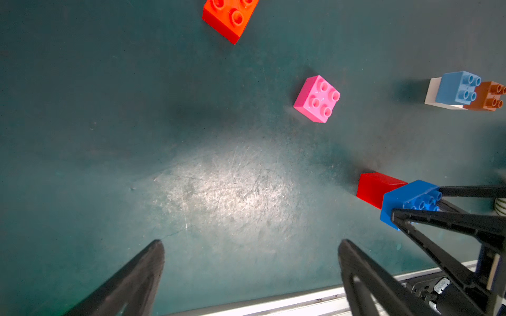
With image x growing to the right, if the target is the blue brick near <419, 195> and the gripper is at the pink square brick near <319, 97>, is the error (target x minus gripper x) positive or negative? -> Positive.
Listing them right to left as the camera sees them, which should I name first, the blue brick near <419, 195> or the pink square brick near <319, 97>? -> The blue brick.
